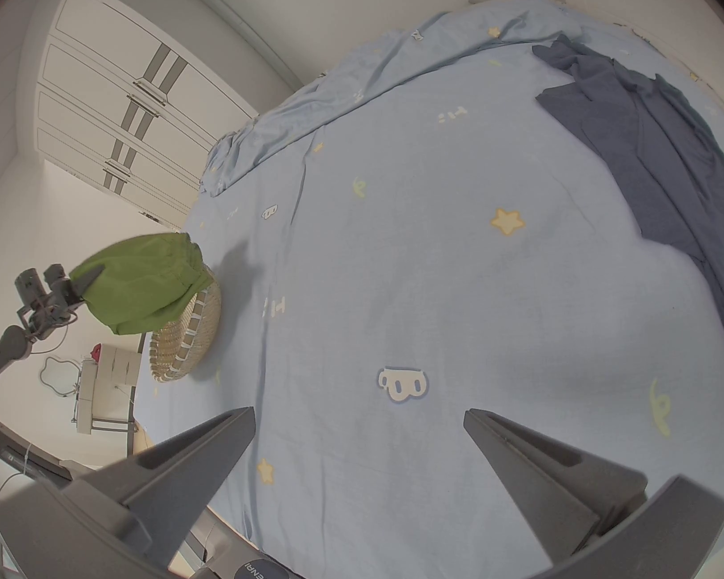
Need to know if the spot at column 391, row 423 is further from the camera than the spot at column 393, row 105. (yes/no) no
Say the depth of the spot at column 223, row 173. about 747 millimetres
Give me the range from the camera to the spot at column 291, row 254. about 373 millimetres
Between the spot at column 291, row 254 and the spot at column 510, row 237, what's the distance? about 314 millimetres
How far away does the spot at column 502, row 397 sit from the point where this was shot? about 164 millimetres
